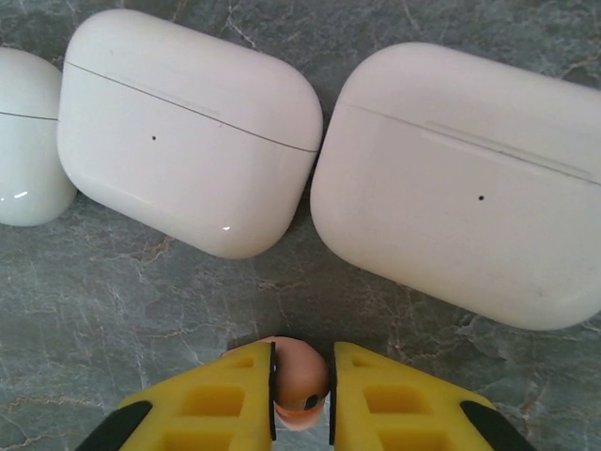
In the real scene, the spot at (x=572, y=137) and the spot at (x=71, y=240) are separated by 5.0 in, point to point.
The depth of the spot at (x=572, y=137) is 2.2 in.
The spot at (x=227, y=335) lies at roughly 4.1 in from the camera.
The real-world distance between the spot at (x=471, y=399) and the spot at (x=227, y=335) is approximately 2.5 in.
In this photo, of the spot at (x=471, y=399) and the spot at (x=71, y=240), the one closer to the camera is the spot at (x=471, y=399).
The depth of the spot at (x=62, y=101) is 3.2 in.
